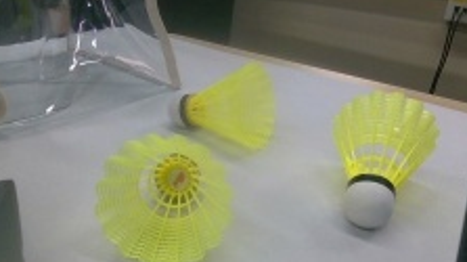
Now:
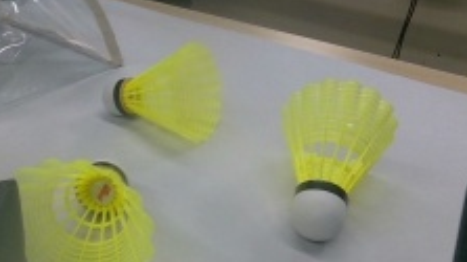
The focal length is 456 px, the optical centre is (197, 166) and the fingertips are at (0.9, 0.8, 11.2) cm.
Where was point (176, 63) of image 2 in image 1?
[236, 81]
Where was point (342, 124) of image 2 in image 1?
[389, 128]
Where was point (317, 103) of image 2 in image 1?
[366, 111]
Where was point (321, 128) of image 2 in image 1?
[370, 132]
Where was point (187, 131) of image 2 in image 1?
[244, 140]
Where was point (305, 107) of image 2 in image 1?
[356, 115]
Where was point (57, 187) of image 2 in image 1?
[144, 168]
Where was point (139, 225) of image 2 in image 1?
[215, 202]
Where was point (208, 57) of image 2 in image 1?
[265, 77]
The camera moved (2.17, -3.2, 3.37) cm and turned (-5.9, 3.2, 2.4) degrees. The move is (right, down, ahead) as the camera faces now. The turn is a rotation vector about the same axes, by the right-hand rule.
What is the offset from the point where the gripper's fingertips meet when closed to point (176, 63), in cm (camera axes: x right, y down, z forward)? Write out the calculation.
Match in image 1: (236, 81)
Lens distortion: small
Corrected for the turn = (236, 81) rotated by (5.9, -3.2, -2.4) degrees = (206, 31)
Shift in y = 31 - 63 = -32 px
Pixels from centre = 31 - 166 = -135 px
Depth = (focal length × move down - pixels from centre × move ahead) / shift = (456 × (-3.2) - (-135) × 3.37) / (-32) = (-1459.2 - (-454.95)) / (-32) = -1004.25 / (-32) = 31.4 cm
Right of the camera = (x - centre x) × depth / focal length = (176 - 197) × 31.4 / 456 = -1.4 cm
Down from the camera = (y - centre y) × depth / focal length = (63 - 166) × 31.4 / 456 = -7.1 cm
From the fingertips = (right, down, depth) - fingertips = (-1.4, -7.1, 31.4) - (0.9, 0.8, 11.2) = (-2.3, -7.9, 20.2) cm
Between the fingers? no
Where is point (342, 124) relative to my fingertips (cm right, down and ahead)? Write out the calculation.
Match in image 1: (389, 128)
Lens distortion: small
Corrected for the turn = (389, 128) rotated by (5.9, -3.2, -2.4) degrees = (360, 74)
Shift in y = 74 - 124 = -50 px
Pixels from centre = 74 - 166 = -92 px
Depth = (focal length × move down - pixels from centre × move ahead) / shift = (456 × (-3.2) - (-92) × 3.37) / (-50) = (-1459.2 - (-310.04)) / (-50) = -1149.16 / (-50) = 23.0 cm
Right of the camera = (x - centre x) × depth / focal length = (342 - 197) × 23.0 / 456 = 7.3 cm
Down from the camera = (y - centre y) × depth / focal length = (124 - 166) × 23.0 / 456 = -2.1 cm
From the fingertips = (right, down, depth) - fingertips = (7.3, -2.1, 23.0) - (0.9, 0.8, 11.2) = (6.4, -2.9, 11.8) cm
Between the fingers? no
